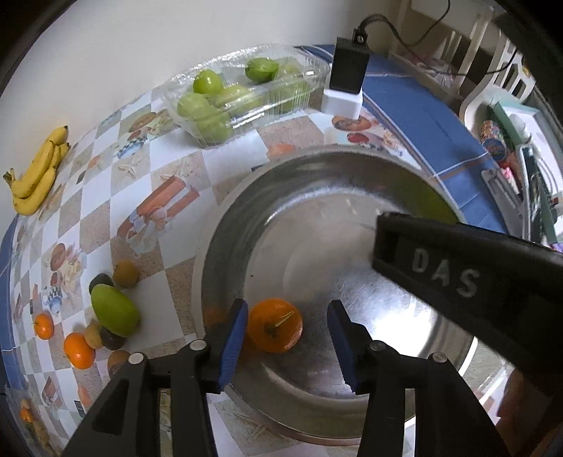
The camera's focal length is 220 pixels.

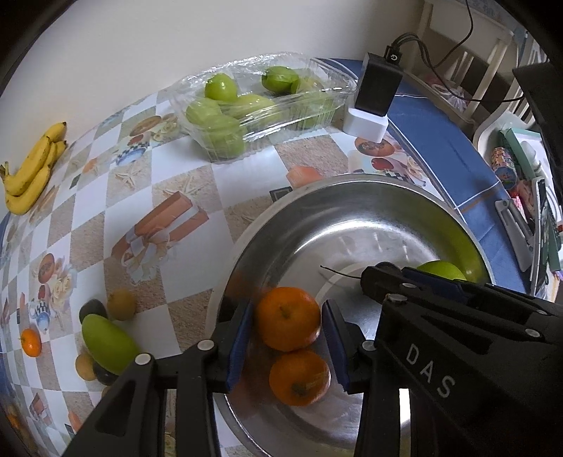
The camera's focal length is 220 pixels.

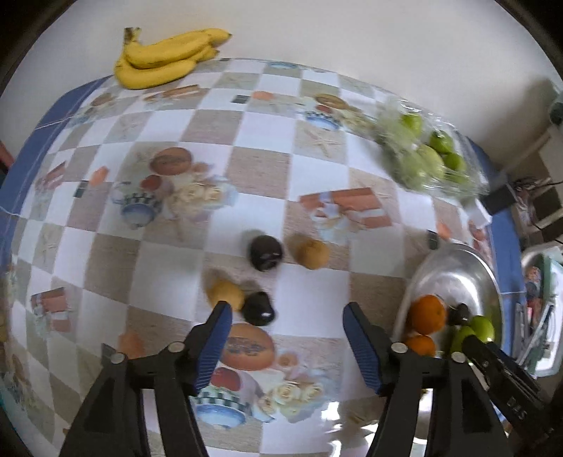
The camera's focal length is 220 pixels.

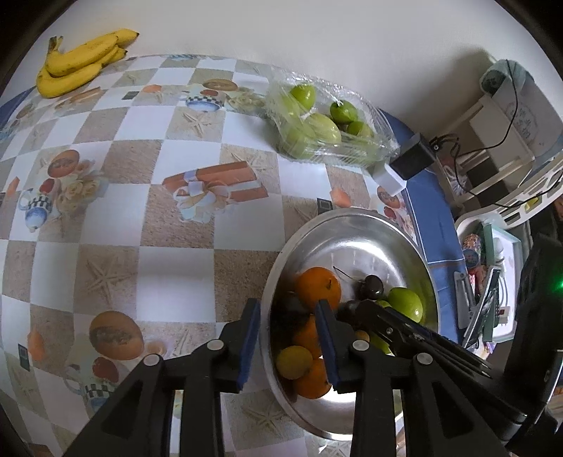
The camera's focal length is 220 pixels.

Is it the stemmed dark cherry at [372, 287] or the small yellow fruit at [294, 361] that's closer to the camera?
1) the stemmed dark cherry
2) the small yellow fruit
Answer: 2
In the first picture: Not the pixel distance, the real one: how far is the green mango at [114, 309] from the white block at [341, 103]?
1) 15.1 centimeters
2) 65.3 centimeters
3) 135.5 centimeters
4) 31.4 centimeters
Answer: 4
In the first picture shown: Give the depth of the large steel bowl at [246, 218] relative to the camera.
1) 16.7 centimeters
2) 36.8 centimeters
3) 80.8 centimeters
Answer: 1
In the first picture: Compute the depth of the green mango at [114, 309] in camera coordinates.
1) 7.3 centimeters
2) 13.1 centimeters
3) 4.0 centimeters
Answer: 2
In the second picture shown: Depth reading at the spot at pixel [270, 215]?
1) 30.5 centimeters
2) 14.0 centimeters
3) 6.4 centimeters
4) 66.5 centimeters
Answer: 2
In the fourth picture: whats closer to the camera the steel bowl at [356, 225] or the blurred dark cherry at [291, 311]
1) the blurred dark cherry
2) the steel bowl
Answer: 1
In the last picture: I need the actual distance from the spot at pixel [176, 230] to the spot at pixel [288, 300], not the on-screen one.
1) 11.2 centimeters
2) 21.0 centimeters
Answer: 1
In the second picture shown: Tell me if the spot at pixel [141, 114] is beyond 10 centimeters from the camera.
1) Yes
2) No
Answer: 1
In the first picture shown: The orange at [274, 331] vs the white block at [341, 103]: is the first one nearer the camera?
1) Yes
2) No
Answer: 1
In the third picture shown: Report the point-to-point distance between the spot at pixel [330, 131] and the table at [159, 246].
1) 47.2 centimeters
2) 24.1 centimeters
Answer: 2
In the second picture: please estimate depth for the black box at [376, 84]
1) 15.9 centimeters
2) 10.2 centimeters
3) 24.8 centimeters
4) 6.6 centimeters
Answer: 1
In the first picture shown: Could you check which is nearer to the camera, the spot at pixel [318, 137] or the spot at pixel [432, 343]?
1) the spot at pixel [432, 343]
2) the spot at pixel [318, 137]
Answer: 1
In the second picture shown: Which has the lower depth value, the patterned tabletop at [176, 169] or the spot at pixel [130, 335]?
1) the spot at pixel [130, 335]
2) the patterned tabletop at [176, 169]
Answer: 1
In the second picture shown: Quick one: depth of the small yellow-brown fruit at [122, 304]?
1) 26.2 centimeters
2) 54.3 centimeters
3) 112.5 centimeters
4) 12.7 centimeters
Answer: 4
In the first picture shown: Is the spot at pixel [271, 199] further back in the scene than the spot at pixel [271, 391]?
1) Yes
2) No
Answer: 1
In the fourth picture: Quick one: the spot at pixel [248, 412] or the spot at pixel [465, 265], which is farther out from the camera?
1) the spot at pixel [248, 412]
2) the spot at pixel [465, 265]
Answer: 2
